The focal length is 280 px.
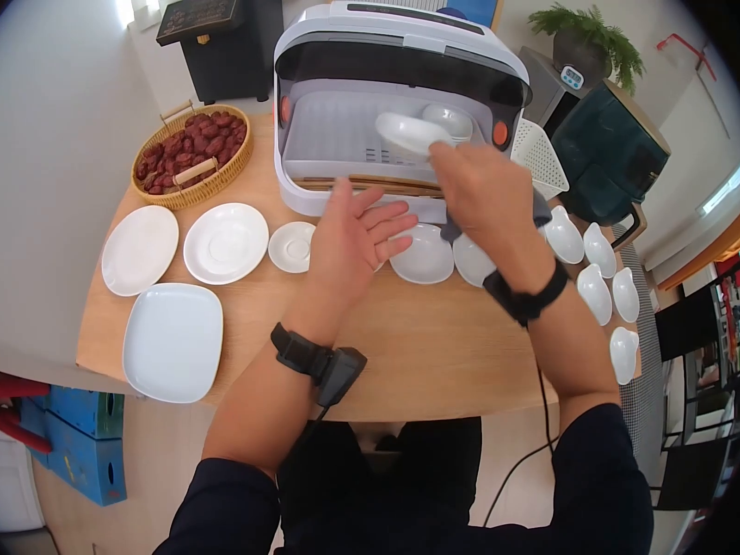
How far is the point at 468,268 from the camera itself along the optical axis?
40.9cm

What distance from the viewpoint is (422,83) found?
0.444 meters

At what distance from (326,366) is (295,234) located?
0.207 m

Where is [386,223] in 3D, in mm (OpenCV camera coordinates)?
(21, -66, 348)

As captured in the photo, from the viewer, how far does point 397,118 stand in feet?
1.040

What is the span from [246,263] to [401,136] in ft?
0.900

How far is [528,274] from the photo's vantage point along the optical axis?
25.0cm

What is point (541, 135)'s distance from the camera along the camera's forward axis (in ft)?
1.614

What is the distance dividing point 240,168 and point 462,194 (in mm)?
405

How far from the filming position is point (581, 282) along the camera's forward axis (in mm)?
422

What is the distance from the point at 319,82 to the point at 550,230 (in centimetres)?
54.5

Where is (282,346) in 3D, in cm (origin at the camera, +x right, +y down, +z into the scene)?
(-9.1, 7.3, 28.2)

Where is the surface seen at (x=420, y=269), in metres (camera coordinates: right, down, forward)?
(0.071, -0.012, 0.397)

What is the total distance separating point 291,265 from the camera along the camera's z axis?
15.45 inches

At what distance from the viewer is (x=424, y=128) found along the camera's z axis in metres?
0.321

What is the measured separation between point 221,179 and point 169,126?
261mm

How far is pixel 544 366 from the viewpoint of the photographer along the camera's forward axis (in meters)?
0.287
